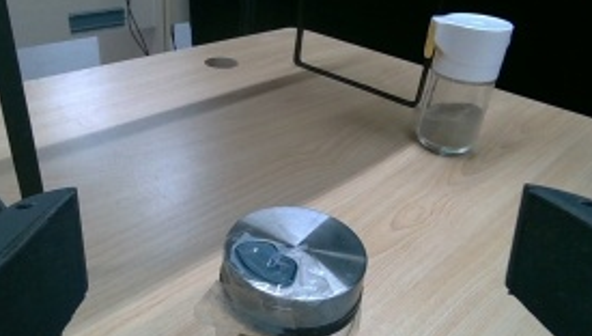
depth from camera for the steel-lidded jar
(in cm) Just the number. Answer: 20.1
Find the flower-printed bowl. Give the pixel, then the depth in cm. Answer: Not found.
